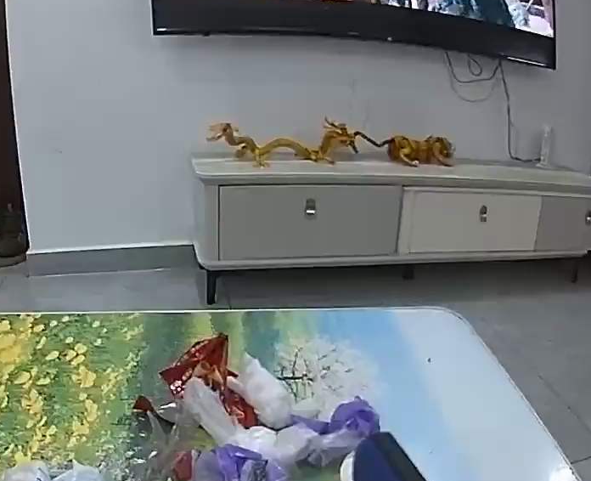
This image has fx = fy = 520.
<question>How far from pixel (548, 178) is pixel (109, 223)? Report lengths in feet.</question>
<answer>5.4</answer>
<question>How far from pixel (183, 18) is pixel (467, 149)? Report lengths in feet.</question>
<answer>3.8</answer>
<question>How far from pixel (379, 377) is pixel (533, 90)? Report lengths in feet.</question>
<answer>6.3</answer>
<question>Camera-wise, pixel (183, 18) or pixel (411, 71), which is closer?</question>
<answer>pixel (183, 18)</answer>
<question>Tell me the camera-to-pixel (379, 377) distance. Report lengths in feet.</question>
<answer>1.5</answer>
